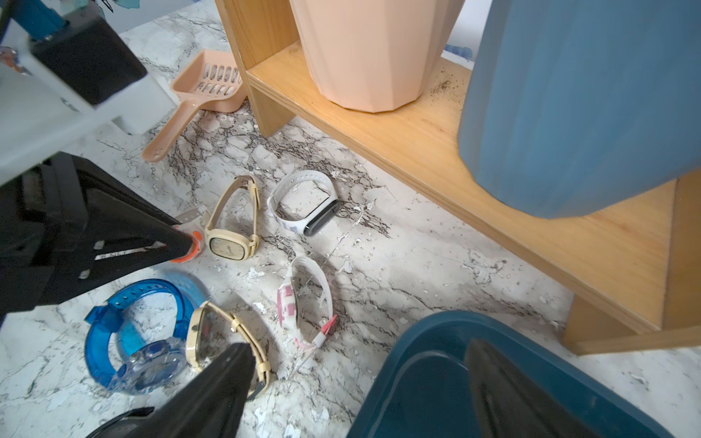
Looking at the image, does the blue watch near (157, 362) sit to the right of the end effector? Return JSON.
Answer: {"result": false}
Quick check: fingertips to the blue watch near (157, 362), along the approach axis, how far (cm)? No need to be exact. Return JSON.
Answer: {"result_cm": 4}
